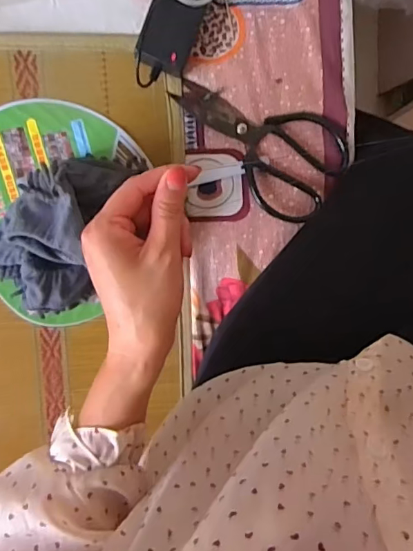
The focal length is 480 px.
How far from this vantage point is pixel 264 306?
0.496 meters

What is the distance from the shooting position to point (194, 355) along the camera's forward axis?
1.762ft

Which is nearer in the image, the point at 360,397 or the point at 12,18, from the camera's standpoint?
the point at 360,397

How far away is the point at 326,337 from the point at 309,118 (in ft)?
0.766

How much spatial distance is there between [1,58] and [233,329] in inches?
13.97

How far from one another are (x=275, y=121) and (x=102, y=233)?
0.981ft

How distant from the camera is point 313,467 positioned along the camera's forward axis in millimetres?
250

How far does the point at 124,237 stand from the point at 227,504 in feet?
0.504

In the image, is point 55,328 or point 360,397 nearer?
point 360,397

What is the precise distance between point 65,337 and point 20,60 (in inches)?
11.34

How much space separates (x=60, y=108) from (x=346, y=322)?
1.206ft

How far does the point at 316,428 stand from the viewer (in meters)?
0.281

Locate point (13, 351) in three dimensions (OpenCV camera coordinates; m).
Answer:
(-0.223, 0.088, 0.552)

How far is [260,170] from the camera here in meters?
0.512

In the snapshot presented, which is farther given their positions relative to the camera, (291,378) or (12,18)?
(12,18)

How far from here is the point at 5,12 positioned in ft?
1.533

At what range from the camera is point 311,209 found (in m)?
0.525

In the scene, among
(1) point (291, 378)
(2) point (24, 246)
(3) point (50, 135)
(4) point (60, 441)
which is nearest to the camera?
(4) point (60, 441)

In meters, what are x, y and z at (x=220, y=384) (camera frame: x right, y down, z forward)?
(0.011, 0.089, 0.398)

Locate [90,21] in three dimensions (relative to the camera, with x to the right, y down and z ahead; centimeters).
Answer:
(-11.6, -25.5, 47.5)

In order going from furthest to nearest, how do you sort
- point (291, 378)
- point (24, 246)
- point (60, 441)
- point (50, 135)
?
point (50, 135)
point (24, 246)
point (291, 378)
point (60, 441)

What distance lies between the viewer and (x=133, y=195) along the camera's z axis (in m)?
0.295

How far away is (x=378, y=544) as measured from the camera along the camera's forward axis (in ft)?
0.689
